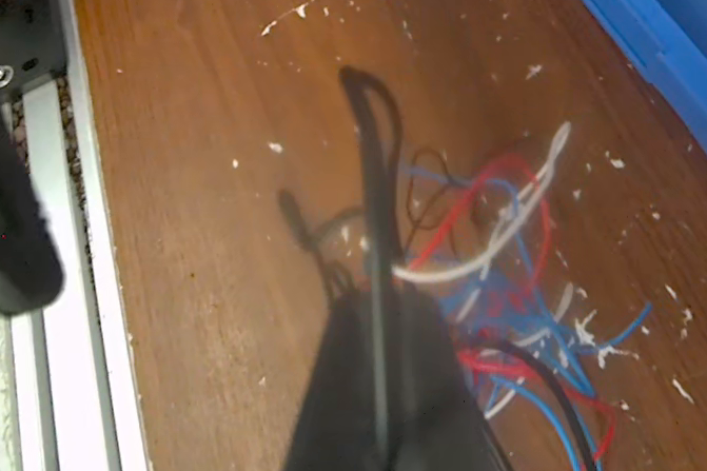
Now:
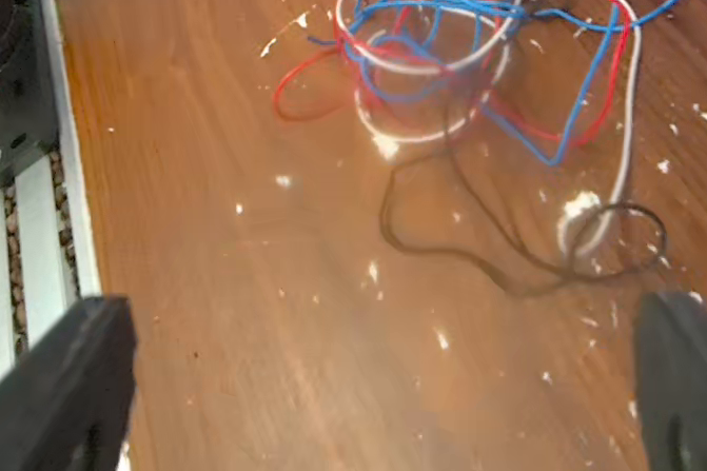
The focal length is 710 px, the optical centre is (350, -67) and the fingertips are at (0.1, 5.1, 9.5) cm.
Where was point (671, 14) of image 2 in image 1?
[602, 77]
